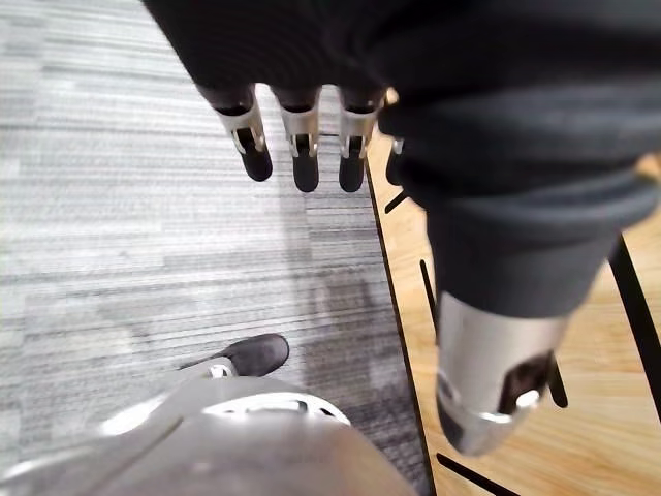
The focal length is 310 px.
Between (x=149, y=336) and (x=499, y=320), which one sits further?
(x=149, y=336)

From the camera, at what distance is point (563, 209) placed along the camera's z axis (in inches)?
2.03

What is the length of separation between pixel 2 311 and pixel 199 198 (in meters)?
0.39

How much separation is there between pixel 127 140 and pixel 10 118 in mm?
217

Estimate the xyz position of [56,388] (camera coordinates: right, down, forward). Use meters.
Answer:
(-0.480, 0.221, 0.528)

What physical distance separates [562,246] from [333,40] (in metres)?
0.06

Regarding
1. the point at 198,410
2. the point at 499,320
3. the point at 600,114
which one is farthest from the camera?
the point at 198,410

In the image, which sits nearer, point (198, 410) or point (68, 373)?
point (198, 410)

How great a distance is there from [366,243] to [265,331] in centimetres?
30.5

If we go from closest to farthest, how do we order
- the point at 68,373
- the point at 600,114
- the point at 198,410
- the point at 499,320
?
1. the point at 600,114
2. the point at 499,320
3. the point at 198,410
4. the point at 68,373

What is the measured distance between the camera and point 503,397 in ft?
0.26

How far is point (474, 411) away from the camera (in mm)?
83

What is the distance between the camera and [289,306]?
658mm

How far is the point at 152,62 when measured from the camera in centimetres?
73.6

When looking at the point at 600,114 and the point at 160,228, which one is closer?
the point at 600,114

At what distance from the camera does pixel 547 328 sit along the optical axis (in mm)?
66

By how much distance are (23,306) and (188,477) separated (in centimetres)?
60.9

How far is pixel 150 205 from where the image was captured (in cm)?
64.3

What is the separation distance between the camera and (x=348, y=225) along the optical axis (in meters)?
0.75

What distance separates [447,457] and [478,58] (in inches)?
28.26

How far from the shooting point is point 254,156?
0.521ft

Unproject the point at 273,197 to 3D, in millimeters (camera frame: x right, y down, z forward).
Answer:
(-152, -138, 720)

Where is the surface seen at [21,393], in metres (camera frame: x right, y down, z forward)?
(-0.531, 0.226, 0.515)
